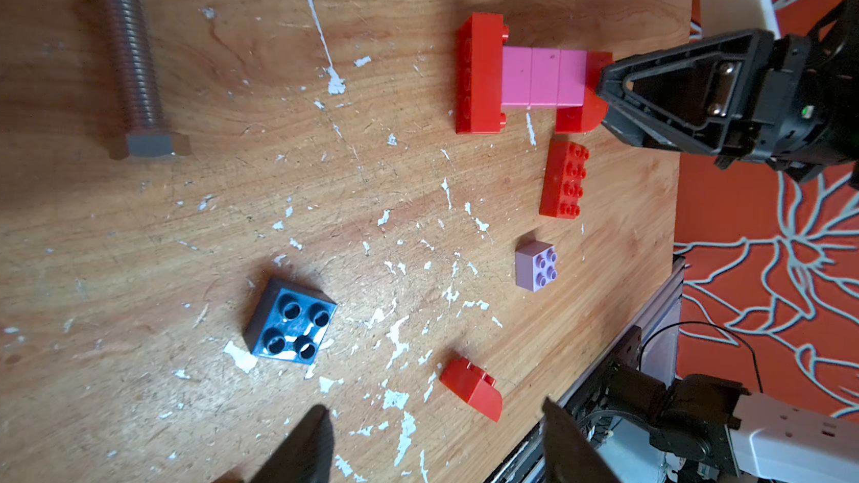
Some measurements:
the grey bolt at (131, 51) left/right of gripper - left
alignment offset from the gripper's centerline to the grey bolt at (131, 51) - left 4.2 in / up 3.4 in
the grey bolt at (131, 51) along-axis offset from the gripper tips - 2.9 in
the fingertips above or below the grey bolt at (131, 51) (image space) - below
